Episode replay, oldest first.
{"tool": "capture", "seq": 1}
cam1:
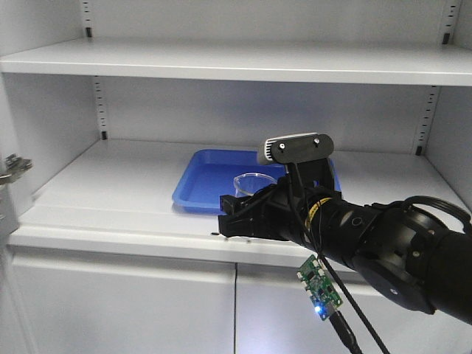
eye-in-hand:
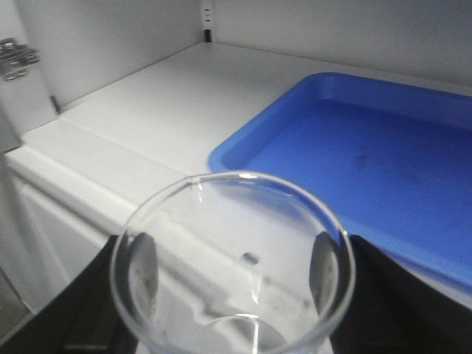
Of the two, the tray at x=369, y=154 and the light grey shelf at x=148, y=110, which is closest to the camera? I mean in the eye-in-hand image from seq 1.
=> the tray
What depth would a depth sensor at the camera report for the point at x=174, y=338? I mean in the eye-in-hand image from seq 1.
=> approximately 0.103 m
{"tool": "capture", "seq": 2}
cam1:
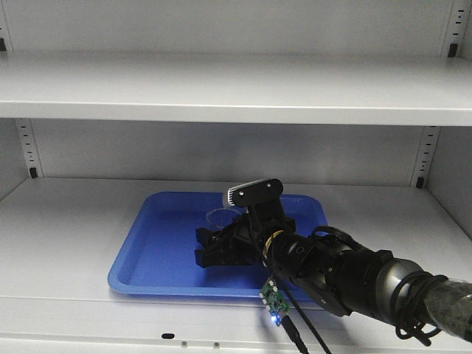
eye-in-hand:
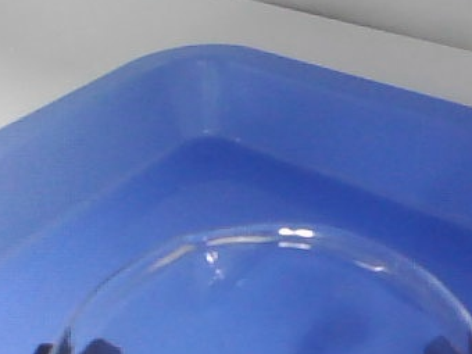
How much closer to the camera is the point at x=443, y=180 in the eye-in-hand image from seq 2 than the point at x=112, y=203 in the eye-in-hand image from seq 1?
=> 0.151 m
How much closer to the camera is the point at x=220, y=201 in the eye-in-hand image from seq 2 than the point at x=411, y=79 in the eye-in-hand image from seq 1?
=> 0.292 m
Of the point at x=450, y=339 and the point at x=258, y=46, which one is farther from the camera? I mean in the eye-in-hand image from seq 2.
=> the point at x=258, y=46
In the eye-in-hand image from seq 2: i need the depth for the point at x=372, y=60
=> approximately 0.334 m
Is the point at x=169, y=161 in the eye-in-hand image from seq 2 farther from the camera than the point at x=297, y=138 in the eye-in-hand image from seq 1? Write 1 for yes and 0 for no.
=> 0
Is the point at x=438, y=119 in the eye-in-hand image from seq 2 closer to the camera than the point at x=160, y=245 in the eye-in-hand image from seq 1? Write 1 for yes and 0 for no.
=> 0
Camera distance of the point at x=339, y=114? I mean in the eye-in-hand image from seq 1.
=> approximately 0.473 m
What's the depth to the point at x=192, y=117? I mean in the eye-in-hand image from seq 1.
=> approximately 0.498 m
